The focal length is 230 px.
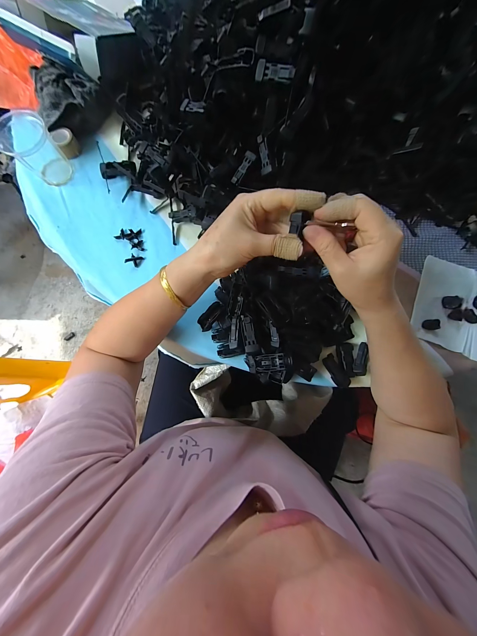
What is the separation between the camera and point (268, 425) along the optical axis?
56.4 centimetres

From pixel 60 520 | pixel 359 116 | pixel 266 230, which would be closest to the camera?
pixel 60 520

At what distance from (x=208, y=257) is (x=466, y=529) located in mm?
346

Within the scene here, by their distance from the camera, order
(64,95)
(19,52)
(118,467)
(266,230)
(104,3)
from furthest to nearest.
(104,3), (19,52), (64,95), (266,230), (118,467)

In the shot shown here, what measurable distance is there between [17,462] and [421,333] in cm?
48.2

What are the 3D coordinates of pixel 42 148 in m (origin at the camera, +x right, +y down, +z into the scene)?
(-0.328, -0.284, 0.393)

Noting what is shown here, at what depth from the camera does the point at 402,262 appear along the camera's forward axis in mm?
379

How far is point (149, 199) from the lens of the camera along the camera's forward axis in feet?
1.271

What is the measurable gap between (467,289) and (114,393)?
1.704 feet

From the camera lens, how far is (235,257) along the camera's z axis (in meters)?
0.225

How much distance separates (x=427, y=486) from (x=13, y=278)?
1766 millimetres

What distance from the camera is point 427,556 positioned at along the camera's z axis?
0.185 meters

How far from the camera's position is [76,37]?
34.1 centimetres

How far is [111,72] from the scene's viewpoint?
15.14 inches

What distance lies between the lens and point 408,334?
0.821 ft

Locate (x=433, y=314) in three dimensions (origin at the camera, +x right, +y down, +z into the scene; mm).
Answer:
(291, -6, 351)

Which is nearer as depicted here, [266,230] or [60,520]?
[60,520]

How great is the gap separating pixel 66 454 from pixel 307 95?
434 millimetres

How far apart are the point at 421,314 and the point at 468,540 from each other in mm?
261

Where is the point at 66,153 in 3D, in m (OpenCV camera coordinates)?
(-0.285, -0.274, 0.390)

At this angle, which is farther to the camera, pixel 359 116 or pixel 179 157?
pixel 179 157

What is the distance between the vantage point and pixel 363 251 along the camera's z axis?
20.9 centimetres
